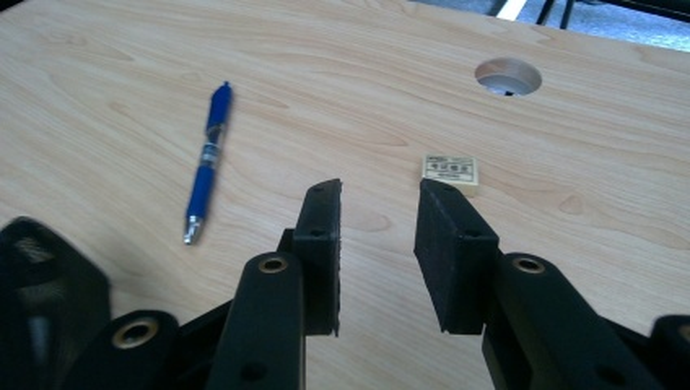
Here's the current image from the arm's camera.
How far is the eraser located at (449,169) from me, looking through this camera? No need to be exact. Reply in plain English.
Relative to the camera, the eraser located at (449,169) sits at a depth of 21 centimeters.
Depth ordering question: the pen located at (205,160) in front of the spot at pixel (279,59) relative to the camera?
Yes.
What's the camera's distance to the spot at pixel (466,171)? No need to be exact. Reply in plain English.
From the viewpoint of this photo, the spot at pixel (466,171) is 21 centimeters away.
Estimate, in the real 3D scene, the distance from the eraser located at (449,169) to the pen located at (205,160). No need to be exact. Reply in plain English.
The distance of the eraser located at (449,169) from the pen located at (205,160) is about 15 centimeters.
How far does the spot at pixel (529,43) lie from the point of view of this shot? No need to be exact. Reply in plain English.
Judging by eye, the spot at pixel (529,43) is 30 centimeters from the camera.
